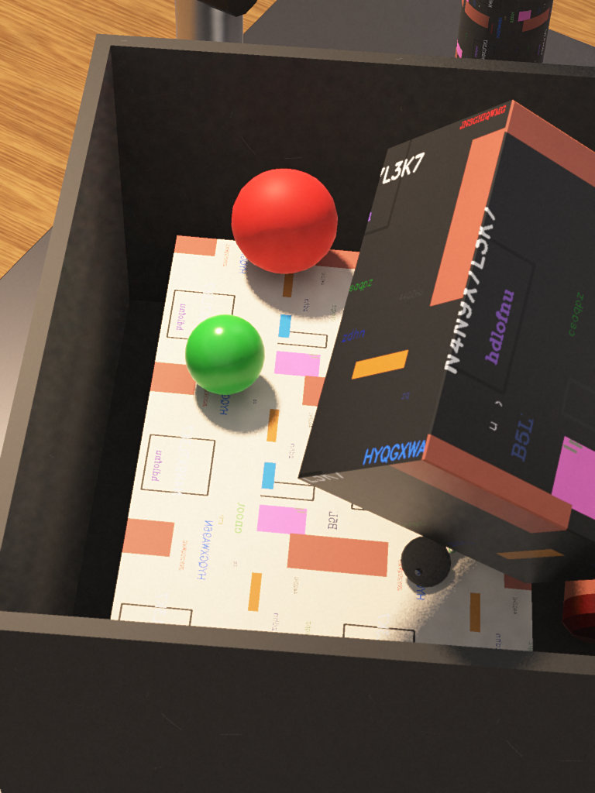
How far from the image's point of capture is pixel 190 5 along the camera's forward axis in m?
1.142

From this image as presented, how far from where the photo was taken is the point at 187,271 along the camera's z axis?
998 mm

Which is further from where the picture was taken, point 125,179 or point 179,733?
point 125,179

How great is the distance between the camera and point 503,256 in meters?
0.759

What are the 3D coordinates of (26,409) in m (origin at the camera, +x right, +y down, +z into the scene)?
(-0.129, 0.006, 0.830)

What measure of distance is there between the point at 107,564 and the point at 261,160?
0.261 m

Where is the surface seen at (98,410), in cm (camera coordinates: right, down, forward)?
(-12.1, 0.8, 105.6)

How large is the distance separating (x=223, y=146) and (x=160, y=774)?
0.394 metres

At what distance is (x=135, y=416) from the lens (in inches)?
43.51

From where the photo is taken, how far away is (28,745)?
834 mm

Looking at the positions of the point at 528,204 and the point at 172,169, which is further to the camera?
the point at 172,169

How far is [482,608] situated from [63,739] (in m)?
0.212

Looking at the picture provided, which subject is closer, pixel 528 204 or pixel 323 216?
pixel 528 204

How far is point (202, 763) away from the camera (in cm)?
83.5

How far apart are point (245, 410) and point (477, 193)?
0.218 m

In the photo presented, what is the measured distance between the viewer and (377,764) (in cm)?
82.3

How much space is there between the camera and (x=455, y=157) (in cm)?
79.5

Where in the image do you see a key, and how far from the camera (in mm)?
(425, 561), 860 mm
